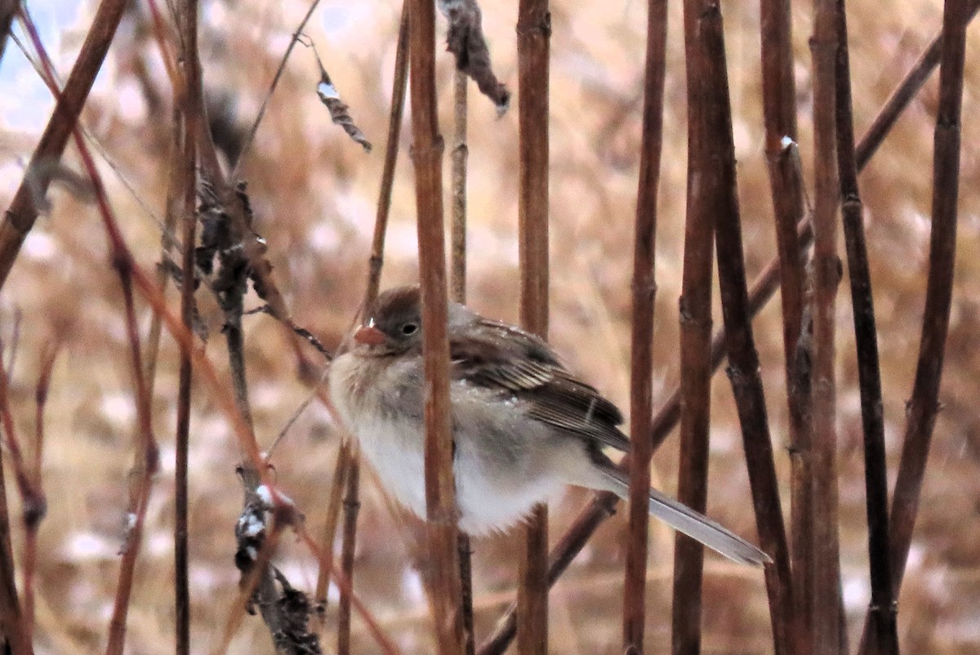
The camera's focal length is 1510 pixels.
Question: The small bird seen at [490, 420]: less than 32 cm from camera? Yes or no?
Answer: no

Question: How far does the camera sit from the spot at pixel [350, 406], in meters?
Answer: Close to 0.42 m.

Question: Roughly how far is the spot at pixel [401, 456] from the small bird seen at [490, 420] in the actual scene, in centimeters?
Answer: Roughly 3 cm in a straight line.

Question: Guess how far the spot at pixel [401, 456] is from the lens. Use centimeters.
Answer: Roughly 40 cm.

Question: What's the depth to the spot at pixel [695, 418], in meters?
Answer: That's 0.32 m.

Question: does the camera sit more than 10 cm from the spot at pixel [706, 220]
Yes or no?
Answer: yes

